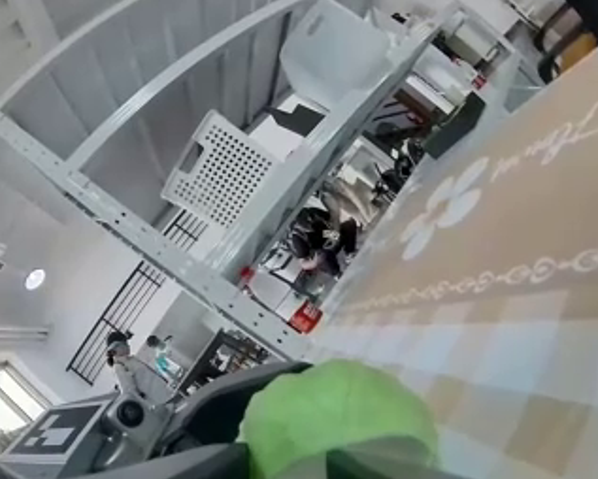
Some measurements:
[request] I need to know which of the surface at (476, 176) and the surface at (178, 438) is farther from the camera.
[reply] surface at (476, 176)
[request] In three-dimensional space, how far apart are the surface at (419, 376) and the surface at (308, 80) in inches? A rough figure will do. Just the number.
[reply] 36
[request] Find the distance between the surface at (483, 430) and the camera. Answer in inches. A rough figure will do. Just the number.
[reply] 4
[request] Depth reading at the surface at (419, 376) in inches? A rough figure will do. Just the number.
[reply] 7
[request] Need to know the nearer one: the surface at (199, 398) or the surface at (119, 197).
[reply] surface at (199, 398)
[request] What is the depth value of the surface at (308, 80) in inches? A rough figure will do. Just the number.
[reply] 34
